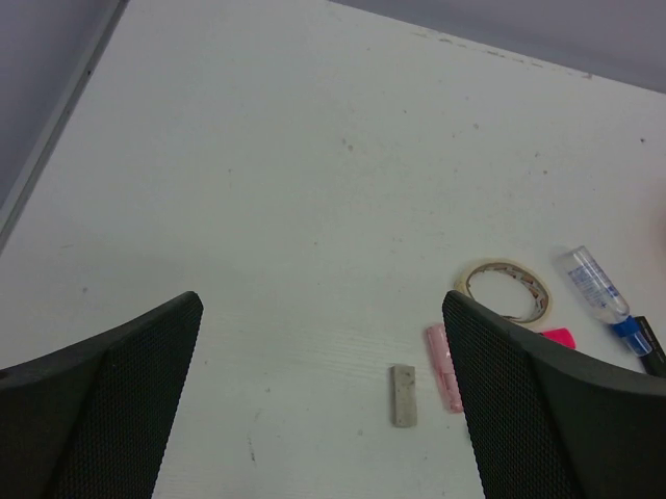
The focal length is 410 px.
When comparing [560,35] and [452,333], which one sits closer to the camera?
[452,333]

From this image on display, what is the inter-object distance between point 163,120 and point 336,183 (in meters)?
0.206

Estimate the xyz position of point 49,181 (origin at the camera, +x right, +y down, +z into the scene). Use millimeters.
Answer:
(-291, -71, 401)

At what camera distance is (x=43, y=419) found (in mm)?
71

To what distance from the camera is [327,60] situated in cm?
52.8

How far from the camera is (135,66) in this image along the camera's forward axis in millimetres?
471

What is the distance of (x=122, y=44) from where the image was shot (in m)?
0.479

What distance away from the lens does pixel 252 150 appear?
18.00 inches

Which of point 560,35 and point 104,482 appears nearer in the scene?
point 104,482

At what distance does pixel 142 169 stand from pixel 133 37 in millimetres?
189

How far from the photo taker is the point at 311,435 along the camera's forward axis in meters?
0.360

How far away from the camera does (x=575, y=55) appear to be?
2.076ft

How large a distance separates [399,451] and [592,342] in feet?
0.832

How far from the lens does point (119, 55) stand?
1.549ft

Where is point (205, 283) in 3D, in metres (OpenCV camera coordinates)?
(-0.130, 0.030, 0.393)

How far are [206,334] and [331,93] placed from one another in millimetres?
328

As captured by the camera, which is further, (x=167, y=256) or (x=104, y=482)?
(x=167, y=256)

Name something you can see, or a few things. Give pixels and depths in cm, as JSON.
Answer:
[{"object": "beige eraser", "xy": [404, 394], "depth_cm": 37.8}]
